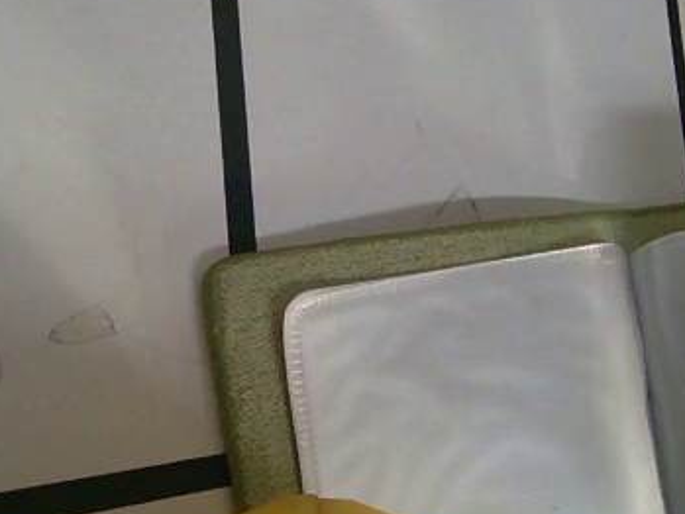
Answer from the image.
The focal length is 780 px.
### how much further back is the surface at [599, 161] compared to the surface at [81, 491]
Roughly is fine.
approximately 55 millimeters

### Is the separation between the surface at [244, 18] and the camera under 170 millimeters?
yes

### Give me the depth of the surface at [368, 4]. Roughly is fine.
approximately 113 millimeters

### Work out whether the surface at [250, 171] or the surface at [587, 365] is the more distant one.
the surface at [587, 365]

### distance from camera to the open card holder near [460, 411]? Roughly is fine.
approximately 109 millimeters

### From where this photo was taken, how far away is the surface at [275, 485]? Roughly is fine.
approximately 93 millimeters

### What's the spatial distance between the surface at [587, 365] and the open card holder near [460, 411]? Roughly is fine.
approximately 28 millimeters

